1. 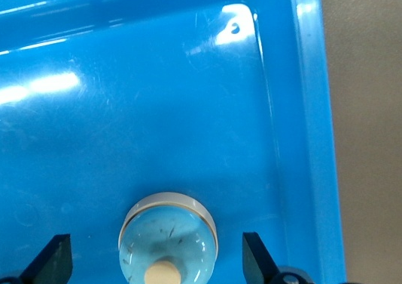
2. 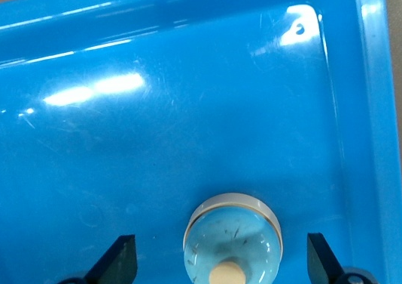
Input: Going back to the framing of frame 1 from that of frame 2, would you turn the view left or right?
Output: right
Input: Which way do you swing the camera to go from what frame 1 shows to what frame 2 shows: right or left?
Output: left
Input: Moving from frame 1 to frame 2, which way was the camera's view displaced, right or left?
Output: left
